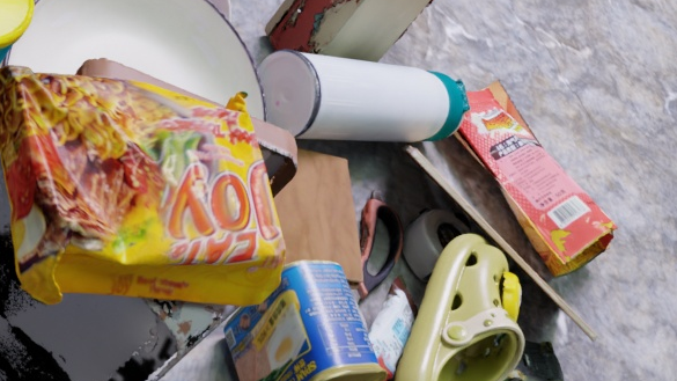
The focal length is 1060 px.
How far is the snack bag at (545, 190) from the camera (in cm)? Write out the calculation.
Edges: (467, 93), (591, 260)
Real size across the line of sight ≈ 19.7 cm
Apparent size = √((591 - 467)² + (260 - 93)²) = 208 px
Distance from the camera = focal length · real size / apparent size = 1060 · 19.7 / 208 = 100.4 cm
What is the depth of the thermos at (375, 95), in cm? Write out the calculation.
Edges: (259, 80), (468, 109)
Real size across the line of sight ≈ 17.4 cm
Apparent size = √((468 - 259)² + (109 - 80)²) = 211 px
Distance from the camera = focal length · real size / apparent size = 1060 · 17.4 / 211 = 87.4 cm
